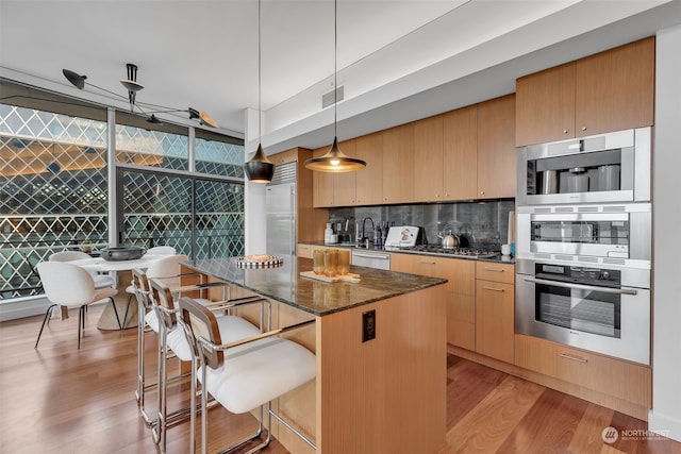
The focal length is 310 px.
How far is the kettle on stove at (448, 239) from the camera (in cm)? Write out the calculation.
Opposite edges: (437, 236), (459, 236)
True size ≈ 23.6 cm
Size in pixels = 459 - 437 = 22 px
Distance from the camera = focal length × true size / size in pixels = 310 × 23.6 / 22 = 332.5 cm
